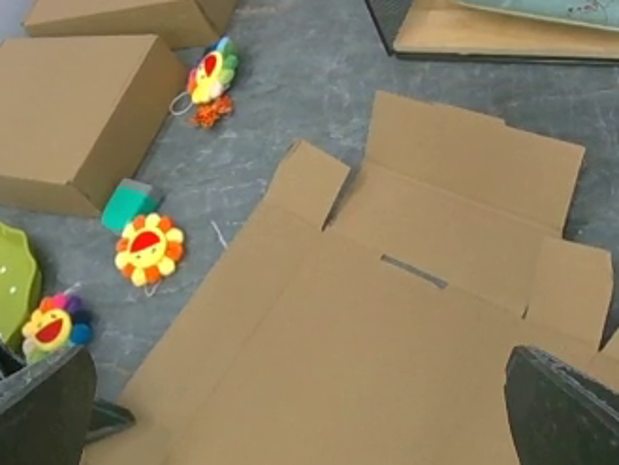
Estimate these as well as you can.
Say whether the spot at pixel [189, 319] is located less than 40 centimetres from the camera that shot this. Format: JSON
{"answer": false}
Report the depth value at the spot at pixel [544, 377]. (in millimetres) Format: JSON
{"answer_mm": 127}
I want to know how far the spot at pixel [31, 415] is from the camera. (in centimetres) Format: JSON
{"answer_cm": 11.6}
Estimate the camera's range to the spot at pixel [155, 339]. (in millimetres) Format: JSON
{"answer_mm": 618}
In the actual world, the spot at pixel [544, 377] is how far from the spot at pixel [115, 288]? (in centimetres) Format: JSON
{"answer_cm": 58.4}
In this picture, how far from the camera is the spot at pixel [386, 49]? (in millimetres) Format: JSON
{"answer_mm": 661}
